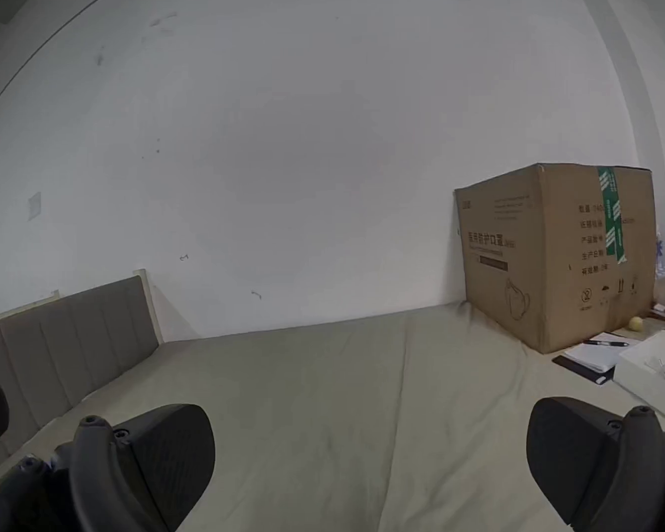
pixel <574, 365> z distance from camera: 0.47 metres.
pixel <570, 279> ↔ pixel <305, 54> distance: 1.35 metres.
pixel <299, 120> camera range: 1.11 metres.
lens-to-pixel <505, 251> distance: 0.76 metres.
